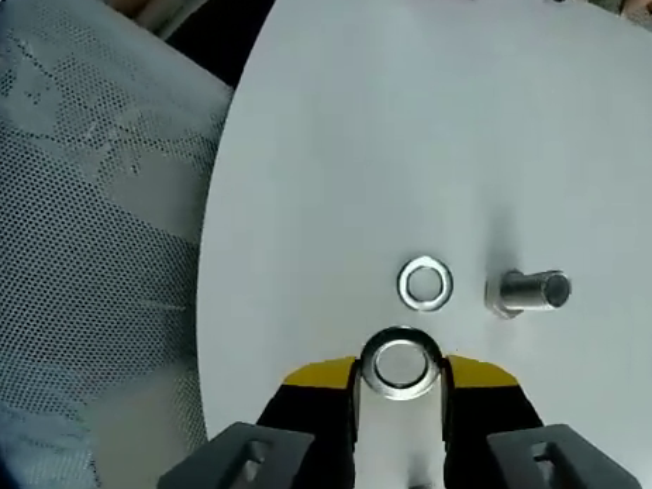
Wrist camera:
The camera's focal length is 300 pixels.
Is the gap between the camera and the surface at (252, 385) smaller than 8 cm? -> no
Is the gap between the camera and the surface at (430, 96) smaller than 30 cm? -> yes
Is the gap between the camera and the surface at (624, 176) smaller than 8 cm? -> no
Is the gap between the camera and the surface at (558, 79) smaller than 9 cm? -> no
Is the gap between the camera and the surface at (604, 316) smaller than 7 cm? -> no
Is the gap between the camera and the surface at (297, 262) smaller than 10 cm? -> no
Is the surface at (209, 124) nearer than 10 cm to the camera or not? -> no
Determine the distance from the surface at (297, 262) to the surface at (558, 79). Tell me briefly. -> The real-world distance between the surface at (297, 262) and the surface at (558, 79) is approximately 28.8 cm.
